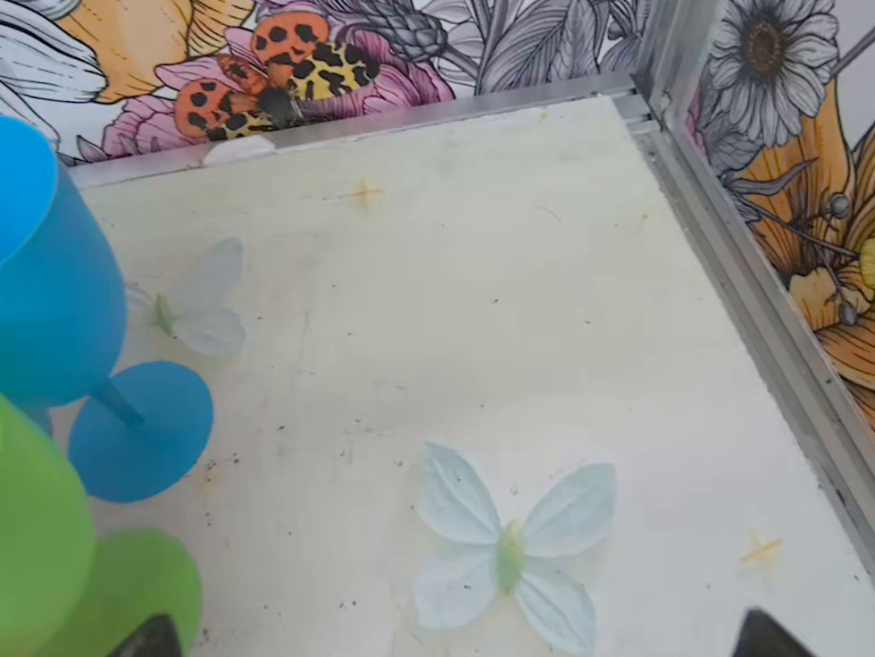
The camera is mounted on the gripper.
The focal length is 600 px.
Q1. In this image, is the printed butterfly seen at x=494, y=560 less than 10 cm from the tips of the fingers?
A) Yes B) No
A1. B

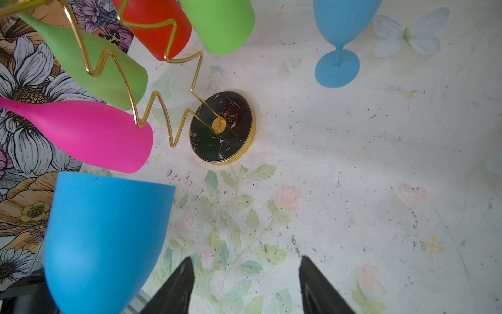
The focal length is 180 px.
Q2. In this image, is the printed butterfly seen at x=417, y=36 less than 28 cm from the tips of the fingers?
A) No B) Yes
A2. A

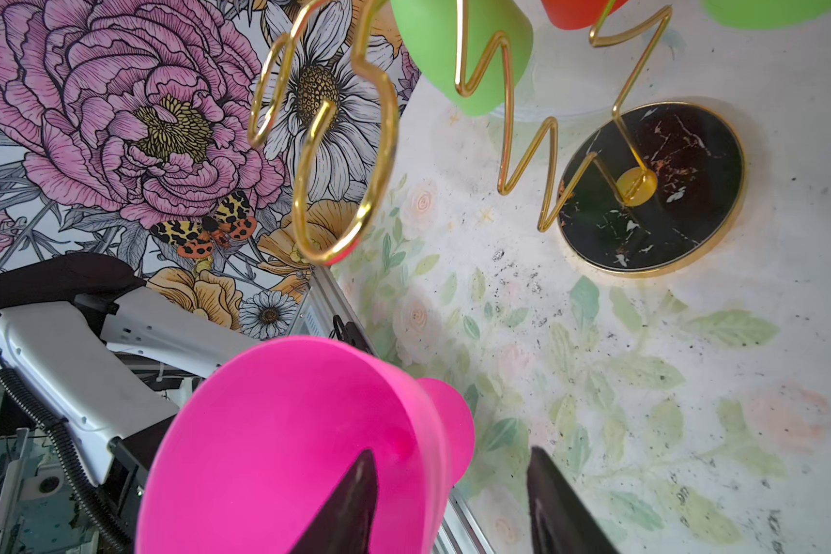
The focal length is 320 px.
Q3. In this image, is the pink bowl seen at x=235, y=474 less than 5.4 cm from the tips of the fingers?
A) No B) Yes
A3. A

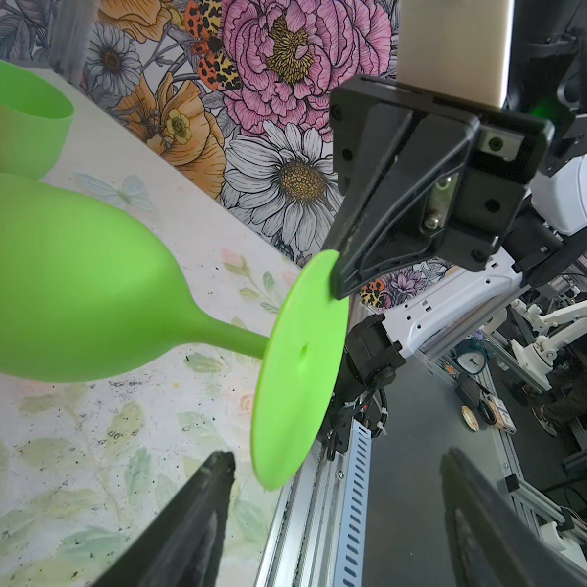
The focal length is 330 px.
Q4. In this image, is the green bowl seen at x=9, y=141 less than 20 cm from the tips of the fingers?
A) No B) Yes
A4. A

